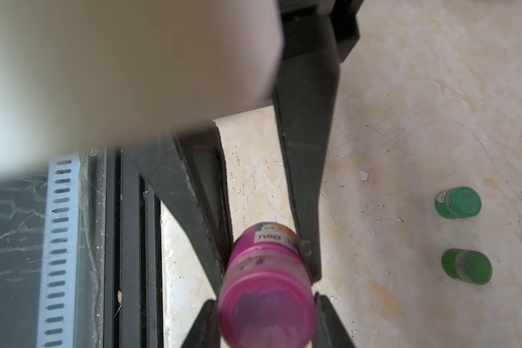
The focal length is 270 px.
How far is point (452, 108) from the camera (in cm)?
37.2
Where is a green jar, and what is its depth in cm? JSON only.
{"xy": [459, 201], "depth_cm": 30.5}
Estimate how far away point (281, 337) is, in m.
0.088
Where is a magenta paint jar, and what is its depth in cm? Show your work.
Location: (267, 311)
Edge pixels: (219, 296), (311, 289)
Size in pixels = √((311 - 219)² + (296 - 289)²) = 92 px
Actual size ≈ 3.0 cm
Distance from the camera = focal length · actual size / size in pixels = 270 · 3.0 / 92 = 8.8 cm
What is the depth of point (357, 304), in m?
0.307
